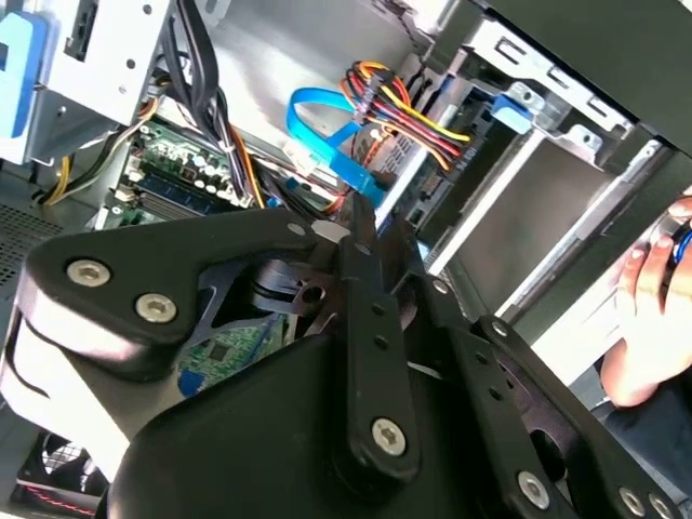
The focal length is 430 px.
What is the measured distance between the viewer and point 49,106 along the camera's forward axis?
0.17 m

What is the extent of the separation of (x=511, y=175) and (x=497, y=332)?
10.3 cm

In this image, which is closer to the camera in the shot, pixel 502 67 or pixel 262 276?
pixel 262 276

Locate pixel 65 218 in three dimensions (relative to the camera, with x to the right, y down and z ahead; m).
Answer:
(-0.211, -0.028, 0.320)

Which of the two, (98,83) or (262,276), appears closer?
(262,276)

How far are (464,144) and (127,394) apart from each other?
0.16 metres

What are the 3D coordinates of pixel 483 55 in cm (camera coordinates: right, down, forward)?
(5.2, -7.5, 15.8)

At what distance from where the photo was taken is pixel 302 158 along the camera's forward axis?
28.6cm

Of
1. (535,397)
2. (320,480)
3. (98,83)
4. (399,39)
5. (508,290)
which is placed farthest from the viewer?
(399,39)

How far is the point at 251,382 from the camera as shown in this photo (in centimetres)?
7.3

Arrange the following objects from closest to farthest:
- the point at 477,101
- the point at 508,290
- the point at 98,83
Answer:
the point at 98,83, the point at 477,101, the point at 508,290

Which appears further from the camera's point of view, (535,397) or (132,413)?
(535,397)

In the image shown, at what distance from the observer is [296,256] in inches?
4.55

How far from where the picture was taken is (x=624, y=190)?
18.9 cm

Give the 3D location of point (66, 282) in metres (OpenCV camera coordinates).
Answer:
(-0.044, 0.004, 0.067)

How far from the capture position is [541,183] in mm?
267

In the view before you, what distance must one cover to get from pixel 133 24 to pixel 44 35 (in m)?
0.03

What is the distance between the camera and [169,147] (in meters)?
0.32

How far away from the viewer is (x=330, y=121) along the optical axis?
332 mm

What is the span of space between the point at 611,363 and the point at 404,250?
50.1cm

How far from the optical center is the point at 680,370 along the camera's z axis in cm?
44.3

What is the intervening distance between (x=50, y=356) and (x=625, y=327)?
49.4 centimetres

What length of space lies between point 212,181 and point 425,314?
25.4cm
